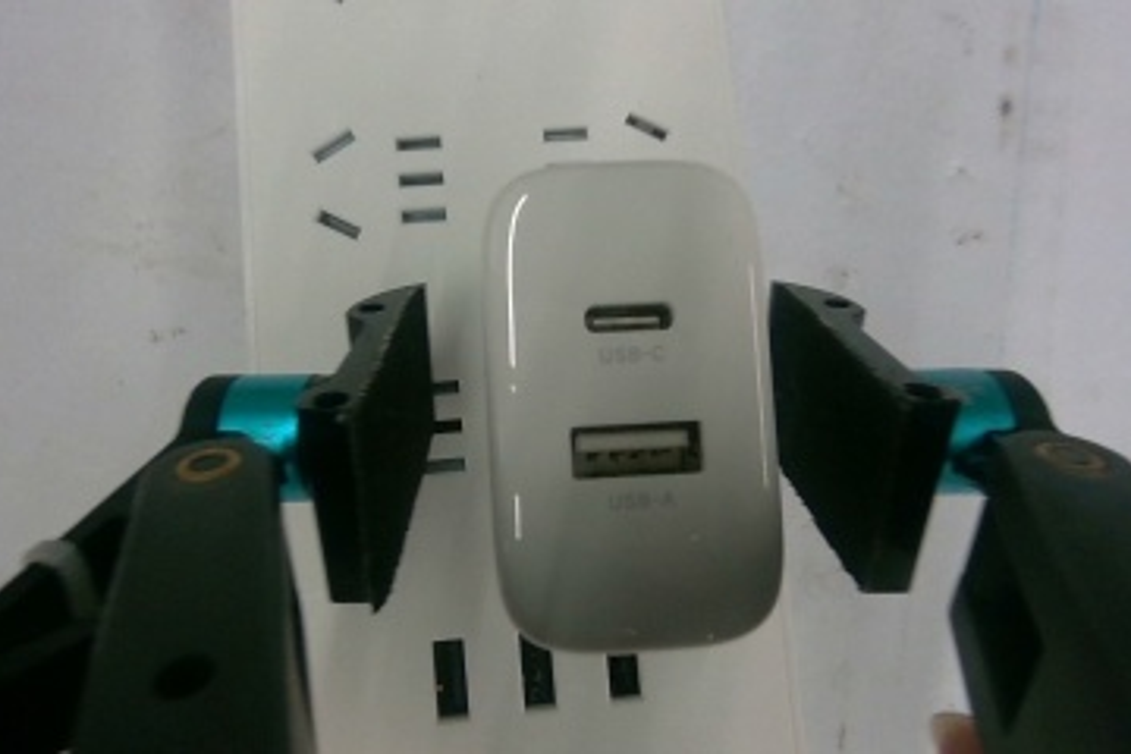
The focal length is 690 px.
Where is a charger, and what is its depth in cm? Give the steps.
Location: (629, 391)
Endpoints: (619, 165), (643, 648)
Span in the image = sqrt((643 - 619)^2 + (648 - 165)^2) = 484 px
Actual span: about 5.4 cm
Depth = focal length * actual span / span in the image = 690 * 5.4 / 484 = 7.7 cm
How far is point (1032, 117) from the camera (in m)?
0.155
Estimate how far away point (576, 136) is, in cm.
11.7
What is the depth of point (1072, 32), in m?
0.158
